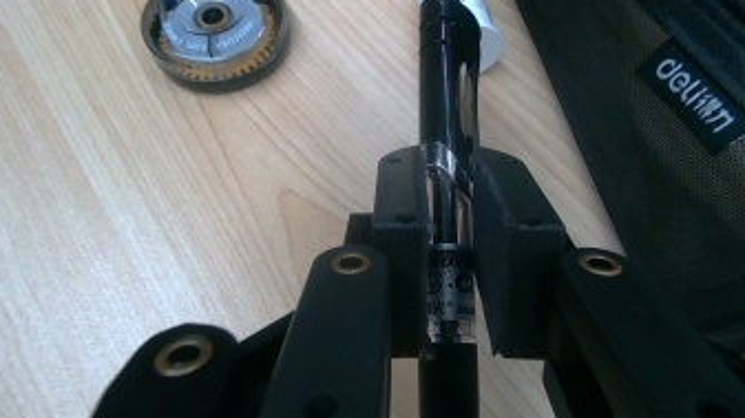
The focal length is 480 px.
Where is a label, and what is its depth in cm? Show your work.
Pixel: (695, 102)
Edges: (657, 54), (733, 140)
Apparent size = √((733 − 657)² + (140 − 54)²) = 115 px
Physical size ≈ 2.3 cm
Distance = focal length × physical size / apparent size = 480 × 2.3 / 115 = 9.6 cm
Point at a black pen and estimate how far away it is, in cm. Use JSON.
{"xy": [447, 69], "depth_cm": 11.0}
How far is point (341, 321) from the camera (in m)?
0.061
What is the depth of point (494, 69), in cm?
18.0
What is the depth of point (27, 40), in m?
0.175
